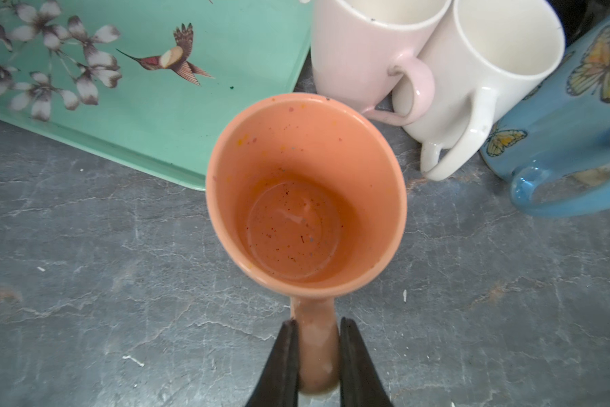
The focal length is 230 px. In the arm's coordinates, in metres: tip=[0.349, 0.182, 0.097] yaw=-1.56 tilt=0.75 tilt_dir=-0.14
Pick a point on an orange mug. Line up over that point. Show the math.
Orange mug: at (306, 197)
Going straight down, the gripper lands at: (320, 332)
Offset right in the picture ≈ -0.003 m
Offset up in the picture ≈ 0.072 m
Picture right, in the arm's axes = (cos(yaw), sin(yaw)) = (cos(-1.56), sin(-1.56)) = (0.011, -1.000)
Picture up, in the arm's axes = (-sin(yaw), cos(yaw)) = (1.000, 0.011)
Move = offset right · picture right + offset up · picture up = -0.003 · (0.011, -1.000) + 0.072 · (1.000, 0.011) = (0.072, 0.004) m
Goal = tip + move = (0.349, 0.182) + (0.072, 0.004) = (0.421, 0.186) m
Distance to move = √(0.072² + 0.004²) = 0.072 m
Lined up before the move (within 0.02 m)? 0.072 ≥ 0.02, so no
